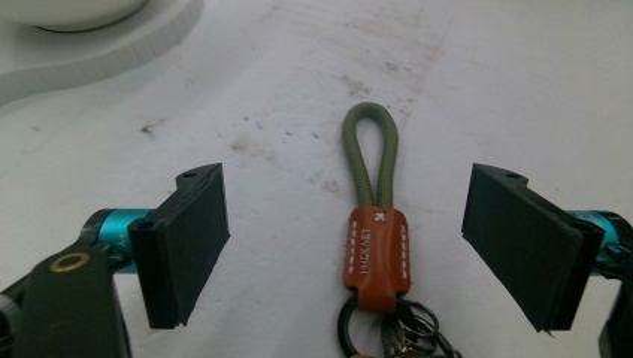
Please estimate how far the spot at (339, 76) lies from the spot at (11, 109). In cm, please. My estimate is 18.2 cm.
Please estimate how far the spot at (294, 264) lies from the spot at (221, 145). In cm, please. My estimate is 7.3 cm.
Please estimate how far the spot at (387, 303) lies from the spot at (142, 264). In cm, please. My estimate is 8.0 cm.
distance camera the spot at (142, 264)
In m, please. The depth is 0.068 m.
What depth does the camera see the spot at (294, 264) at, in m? The spot at (294, 264) sits about 0.130 m away.
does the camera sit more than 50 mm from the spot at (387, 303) yes
